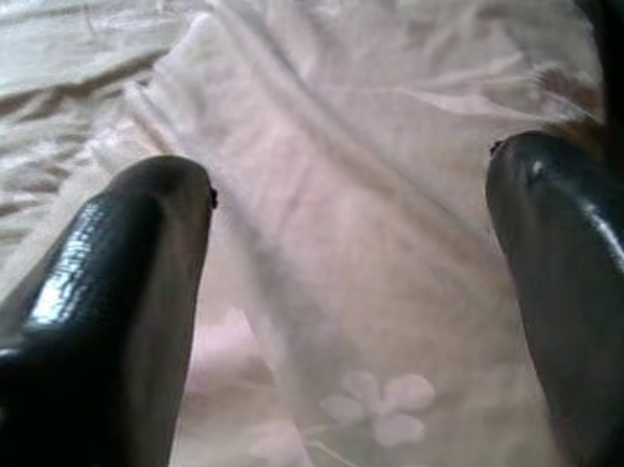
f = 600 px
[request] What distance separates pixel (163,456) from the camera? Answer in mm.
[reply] Looks like 75 millimeters.
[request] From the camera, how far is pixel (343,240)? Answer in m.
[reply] 0.308 meters, roughly.
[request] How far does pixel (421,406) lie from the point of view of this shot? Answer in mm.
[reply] About 233 millimeters from the camera.
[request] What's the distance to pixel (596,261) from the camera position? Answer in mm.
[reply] Depth: 64 millimeters.
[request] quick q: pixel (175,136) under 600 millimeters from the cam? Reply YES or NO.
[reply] YES
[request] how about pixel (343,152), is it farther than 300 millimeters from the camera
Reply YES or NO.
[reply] YES
